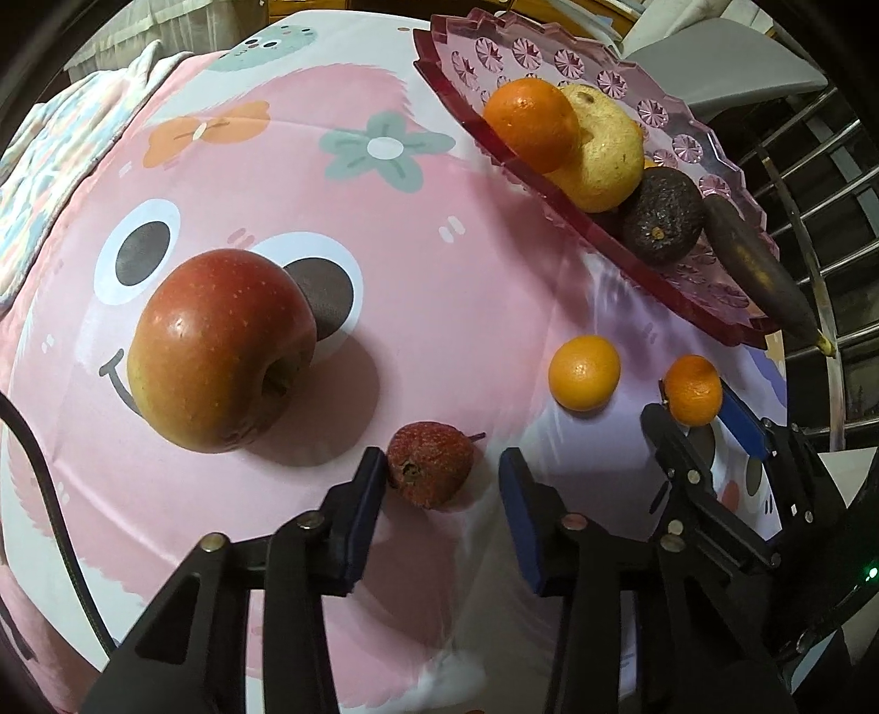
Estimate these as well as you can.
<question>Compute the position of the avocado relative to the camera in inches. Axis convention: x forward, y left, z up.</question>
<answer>(5.2, -4.6, 3.2)</answer>
